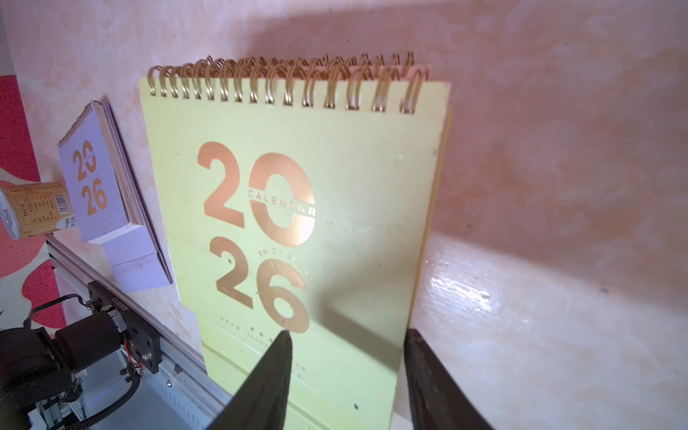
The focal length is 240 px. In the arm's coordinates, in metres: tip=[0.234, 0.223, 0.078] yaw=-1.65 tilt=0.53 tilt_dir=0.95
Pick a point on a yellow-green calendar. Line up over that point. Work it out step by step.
Yellow-green calendar: pixel (297, 151)
Where the gripper would land: (347, 345)
Error right in the picture ≈ -0.014 m
Error up in the picture ≈ 0.070 m
Picture right, in the arm's axes = (cos(yaw), sin(yaw)) = (cos(-1.65), sin(-1.65)) = (-0.079, -0.997)
Picture up, in the arm's axes = (-sin(yaw), cos(yaw)) = (0.997, -0.079)
Move = error right * picture right + error up * picture up = -0.014 * (-0.079, -0.997) + 0.070 * (0.997, -0.079) = (0.071, 0.008) m
Goal = tip + move = (0.234, 0.223) + (0.071, 0.008) = (0.305, 0.231) m
Length of the move = sqrt(0.071^2 + 0.008^2) = 0.071 m
Already lined up (within 0.02 m)? 0.071 >= 0.02, so no
